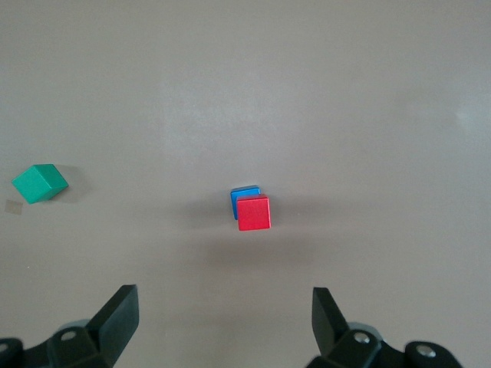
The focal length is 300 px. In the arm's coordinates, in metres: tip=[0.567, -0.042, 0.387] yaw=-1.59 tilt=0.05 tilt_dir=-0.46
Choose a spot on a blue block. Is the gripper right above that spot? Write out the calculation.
Blue block: pixel (246, 191)
Going straight down, the gripper lands at: (235, 205)
Error right in the picture ~ 0.020 m
Error up in the picture ~ 0.023 m
Picture right, in the arm's axes = (cos(yaw), sin(yaw)) = (cos(-1.59), sin(-1.59)) = (-0.019, -1.000)
Picture up, in the arm's axes = (-sin(yaw), cos(yaw)) = (1.000, -0.019)
Move = error right * picture right + error up * picture up = 0.020 * (-0.019, -1.000) + 0.023 * (1.000, -0.019) = (0.023, -0.020) m
Goal = tip + move = (0.567, -0.042) + (0.023, -0.020) = (0.590, -0.062) m
Length of the move = sqrt(0.023**2 + (-0.020)**2) = 0.030 m
Lined up (within 0.02 m)? 0.030 >= 0.02, so no
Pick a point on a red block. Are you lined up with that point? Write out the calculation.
Red block: pixel (253, 207)
Going straight down, the gripper lands at: (235, 205)
Error right in the picture ~ 0.029 m
Error up in the picture ~ 0.005 m
Picture right, in the arm's axes = (cos(yaw), sin(yaw)) = (cos(-1.59), sin(-1.59)) = (-0.019, -1.000)
Picture up, in the arm's axes = (-sin(yaw), cos(yaw)) = (1.000, -0.019)
Move = error right * picture right + error up * picture up = 0.029 * (-0.019, -1.000) + 0.005 * (1.000, -0.019) = (0.004, -0.029) m
Goal = tip + move = (0.567, -0.042) + (0.004, -0.029) = (0.571, -0.071) m
Length of the move = sqrt(0.004**2 + (-0.029)**2) = 0.029 m
Lined up (within 0.02 m)? 0.029 >= 0.02, so no
